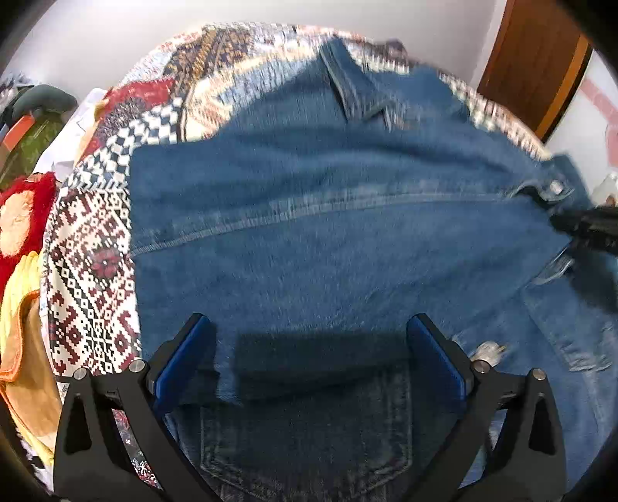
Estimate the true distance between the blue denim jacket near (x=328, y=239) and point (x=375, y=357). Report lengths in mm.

73 mm

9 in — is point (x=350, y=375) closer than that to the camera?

yes

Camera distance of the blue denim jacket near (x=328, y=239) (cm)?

14.2 cm

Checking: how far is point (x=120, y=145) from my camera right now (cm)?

20.9 cm

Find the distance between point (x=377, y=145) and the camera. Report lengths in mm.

176 mm

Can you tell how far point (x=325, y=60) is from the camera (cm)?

17.1 cm

